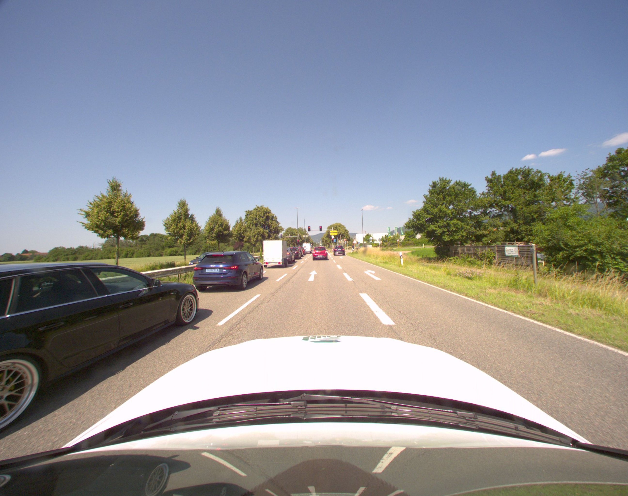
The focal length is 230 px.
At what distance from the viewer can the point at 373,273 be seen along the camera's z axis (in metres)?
13.1

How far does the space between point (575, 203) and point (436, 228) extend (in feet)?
39.5

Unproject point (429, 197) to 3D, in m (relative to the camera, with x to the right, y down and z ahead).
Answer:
(12.43, -5.43, 26.19)

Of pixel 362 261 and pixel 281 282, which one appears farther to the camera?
pixel 362 261

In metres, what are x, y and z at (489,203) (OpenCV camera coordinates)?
(19.87, -4.99, 27.35)

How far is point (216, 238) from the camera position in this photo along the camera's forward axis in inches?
1877

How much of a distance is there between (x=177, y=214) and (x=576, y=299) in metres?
41.4

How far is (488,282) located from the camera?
8.92m

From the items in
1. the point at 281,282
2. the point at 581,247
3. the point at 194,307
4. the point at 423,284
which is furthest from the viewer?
the point at 581,247

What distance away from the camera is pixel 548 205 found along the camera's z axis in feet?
77.6

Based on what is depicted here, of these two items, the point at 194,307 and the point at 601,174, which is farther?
the point at 601,174

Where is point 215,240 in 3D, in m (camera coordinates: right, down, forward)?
(-20.72, -1.27, 47.58)

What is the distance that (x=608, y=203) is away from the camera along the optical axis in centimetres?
2763

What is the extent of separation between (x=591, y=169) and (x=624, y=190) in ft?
13.5

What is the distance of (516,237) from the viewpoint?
25423 mm

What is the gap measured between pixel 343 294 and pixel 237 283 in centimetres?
373

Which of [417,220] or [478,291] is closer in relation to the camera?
[478,291]

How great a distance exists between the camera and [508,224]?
2584cm

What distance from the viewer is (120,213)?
23320 millimetres

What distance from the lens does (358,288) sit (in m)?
8.35

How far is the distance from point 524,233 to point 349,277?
75.7ft

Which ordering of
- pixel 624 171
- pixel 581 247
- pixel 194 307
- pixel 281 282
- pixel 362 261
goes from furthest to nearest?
pixel 624 171, pixel 362 261, pixel 581 247, pixel 281 282, pixel 194 307

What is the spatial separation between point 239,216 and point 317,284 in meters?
55.9
